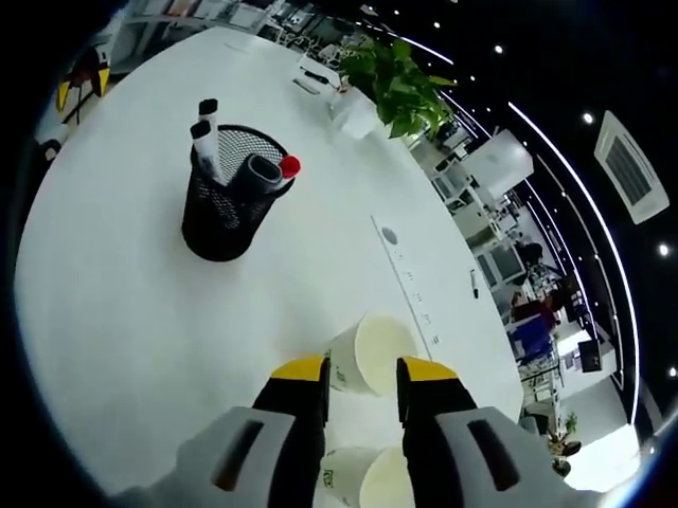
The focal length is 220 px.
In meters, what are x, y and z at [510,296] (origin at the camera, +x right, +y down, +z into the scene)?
(1.843, 0.453, 2.194)

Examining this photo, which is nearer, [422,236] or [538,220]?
[422,236]

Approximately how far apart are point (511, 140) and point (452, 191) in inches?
118.85

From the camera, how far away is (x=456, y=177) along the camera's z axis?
2.859 m

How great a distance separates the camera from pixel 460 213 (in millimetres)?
2787

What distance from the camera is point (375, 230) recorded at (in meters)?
0.405

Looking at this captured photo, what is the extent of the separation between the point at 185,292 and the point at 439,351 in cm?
37.8

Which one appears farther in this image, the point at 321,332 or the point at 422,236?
the point at 422,236

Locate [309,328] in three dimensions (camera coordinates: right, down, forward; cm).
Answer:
(-4.8, 7.2, 22.1)

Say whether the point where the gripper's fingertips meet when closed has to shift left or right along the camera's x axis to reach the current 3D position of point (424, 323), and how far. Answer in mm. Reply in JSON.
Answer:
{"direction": "right", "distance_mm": 106}

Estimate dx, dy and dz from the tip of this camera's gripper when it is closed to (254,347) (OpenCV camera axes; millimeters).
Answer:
(-101, 23, 44)

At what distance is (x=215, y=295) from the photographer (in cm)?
17.0

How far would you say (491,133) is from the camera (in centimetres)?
407.9

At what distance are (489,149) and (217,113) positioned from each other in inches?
217.87

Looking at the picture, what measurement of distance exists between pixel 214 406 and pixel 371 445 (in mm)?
169

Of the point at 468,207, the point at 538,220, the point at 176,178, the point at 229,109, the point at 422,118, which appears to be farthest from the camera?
the point at 538,220

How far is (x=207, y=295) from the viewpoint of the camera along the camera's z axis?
6.46 inches

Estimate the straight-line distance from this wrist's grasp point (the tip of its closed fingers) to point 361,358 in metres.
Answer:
0.021

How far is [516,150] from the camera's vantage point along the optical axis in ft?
12.232

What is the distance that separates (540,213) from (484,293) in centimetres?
580.5

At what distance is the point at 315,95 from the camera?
62.1 centimetres

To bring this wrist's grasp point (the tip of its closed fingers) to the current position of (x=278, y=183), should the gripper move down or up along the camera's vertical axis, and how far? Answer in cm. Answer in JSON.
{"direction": "up", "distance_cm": 9.8}

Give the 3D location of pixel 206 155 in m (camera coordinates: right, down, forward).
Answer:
(-0.098, -0.068, 0.110)

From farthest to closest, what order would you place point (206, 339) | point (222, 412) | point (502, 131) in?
1. point (502, 131)
2. point (206, 339)
3. point (222, 412)

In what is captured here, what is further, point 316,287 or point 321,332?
point 316,287

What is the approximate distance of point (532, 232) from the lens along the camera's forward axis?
4.558 metres

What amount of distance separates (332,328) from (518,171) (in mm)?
5657
